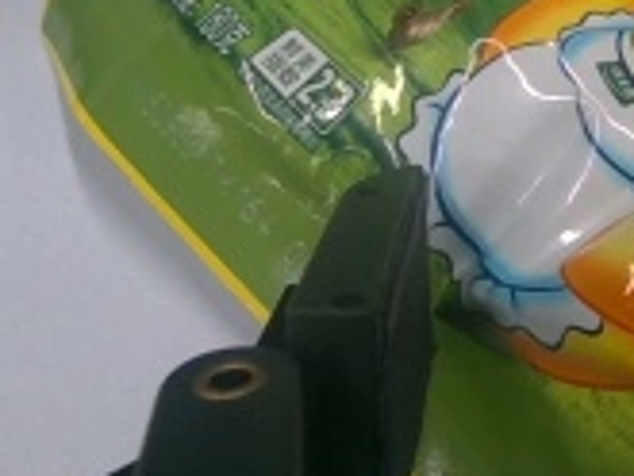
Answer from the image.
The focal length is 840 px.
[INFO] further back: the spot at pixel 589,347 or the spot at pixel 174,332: the spot at pixel 174,332
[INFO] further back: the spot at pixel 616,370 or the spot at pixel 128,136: the spot at pixel 128,136
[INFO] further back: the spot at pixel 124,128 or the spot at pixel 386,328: the spot at pixel 124,128
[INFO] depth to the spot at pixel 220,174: 10.3 cm
